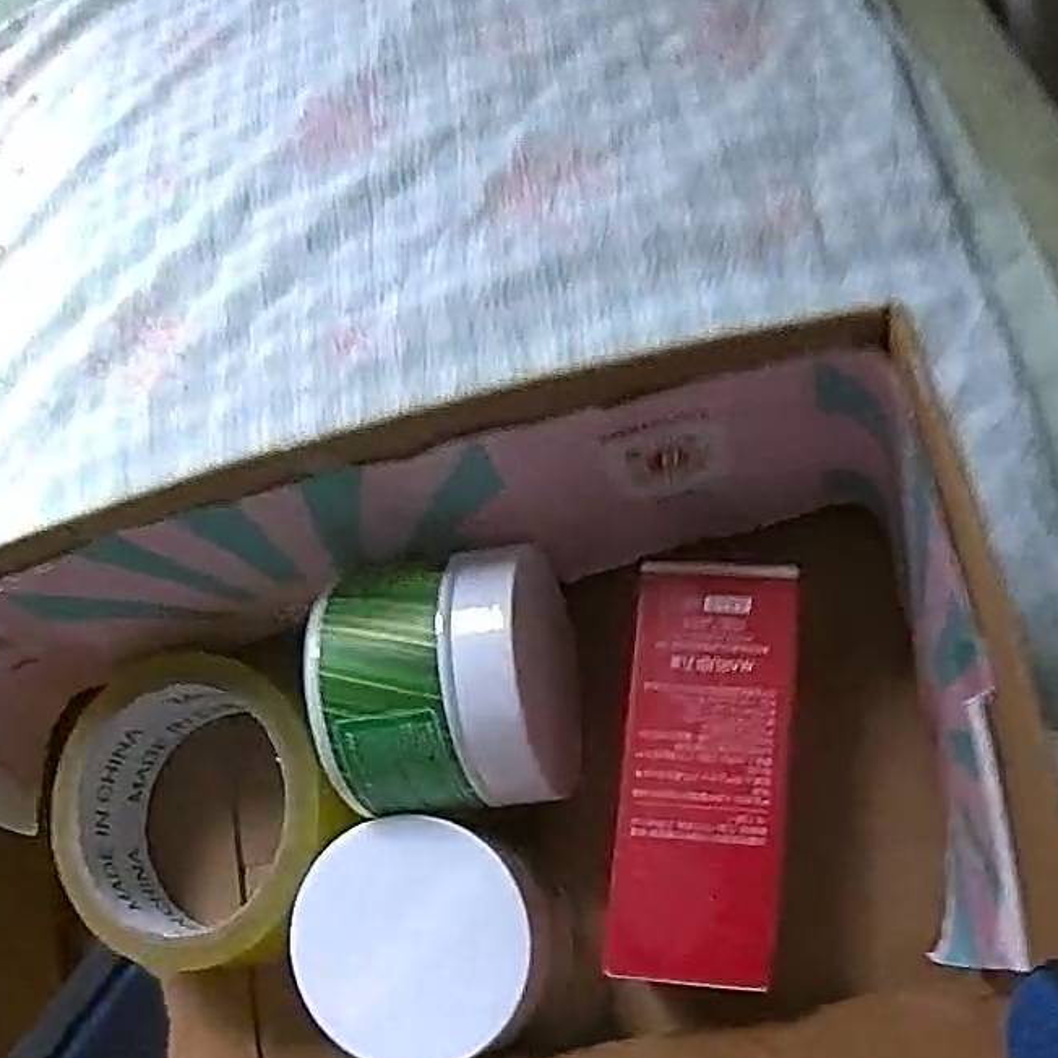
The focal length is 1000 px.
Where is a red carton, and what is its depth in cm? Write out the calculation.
Location: (709, 714)
Opposite edges: (686, 983), (721, 565)
Apparent span = √((721 − 686)² + (983 − 565)²) = 419 px
True span ≈ 10.4 cm
Distance from the camera = focal length × true span ÷ apparent span = 1000 × 10.4 ÷ 419 = 24.8 cm
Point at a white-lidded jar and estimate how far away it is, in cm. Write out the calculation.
Location: (430, 950)
Opposite edges: (371, 820), (480, 1055)
Apparent span = √((480 − 371)² + (1055 − 820)²) = 259 px
True span ≈ 6.8 cm
Distance from the camera = focal length × true span ÷ apparent span = 1000 × 6.8 ÷ 259 = 26.3 cm
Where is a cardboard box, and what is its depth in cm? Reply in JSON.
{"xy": [872, 1045], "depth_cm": 20.9}
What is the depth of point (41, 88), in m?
0.44
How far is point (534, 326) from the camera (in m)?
0.32
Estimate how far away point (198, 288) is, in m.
0.36
